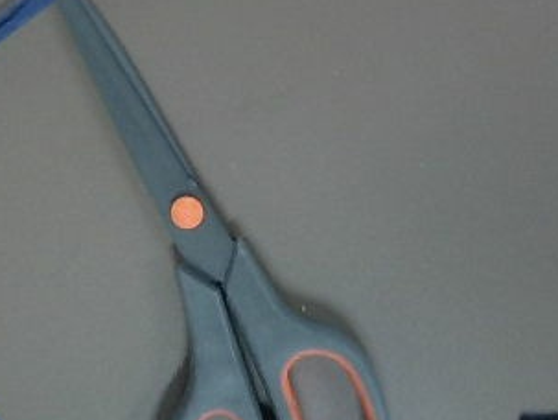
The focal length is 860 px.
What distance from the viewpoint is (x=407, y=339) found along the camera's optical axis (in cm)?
28.4

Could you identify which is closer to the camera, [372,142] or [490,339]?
[372,142]

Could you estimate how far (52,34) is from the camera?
243mm

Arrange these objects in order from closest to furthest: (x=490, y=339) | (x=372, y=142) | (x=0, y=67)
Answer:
(x=0, y=67)
(x=372, y=142)
(x=490, y=339)

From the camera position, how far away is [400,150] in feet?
0.872

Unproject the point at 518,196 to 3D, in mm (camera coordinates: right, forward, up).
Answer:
(73, 275, 5)

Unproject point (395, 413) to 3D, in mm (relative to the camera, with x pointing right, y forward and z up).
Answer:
(37, 290, -65)

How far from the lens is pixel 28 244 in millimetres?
260

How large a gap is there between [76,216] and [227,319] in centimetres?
5.6

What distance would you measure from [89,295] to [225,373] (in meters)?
0.048

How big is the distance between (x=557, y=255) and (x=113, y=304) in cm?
14.0

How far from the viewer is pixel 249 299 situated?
0.263m

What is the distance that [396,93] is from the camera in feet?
0.855

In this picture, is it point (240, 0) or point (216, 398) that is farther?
point (216, 398)

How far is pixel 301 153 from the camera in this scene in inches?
10.33

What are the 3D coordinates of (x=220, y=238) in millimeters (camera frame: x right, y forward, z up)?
(-18, 261, -9)

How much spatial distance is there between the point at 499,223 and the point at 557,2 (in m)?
0.069

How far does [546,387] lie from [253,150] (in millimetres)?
125

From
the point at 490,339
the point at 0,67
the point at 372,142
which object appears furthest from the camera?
the point at 490,339

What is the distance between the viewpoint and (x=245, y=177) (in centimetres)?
26.3

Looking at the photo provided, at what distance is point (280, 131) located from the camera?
0.260m

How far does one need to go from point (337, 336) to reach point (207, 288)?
44mm

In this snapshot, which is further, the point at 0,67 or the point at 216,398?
the point at 216,398
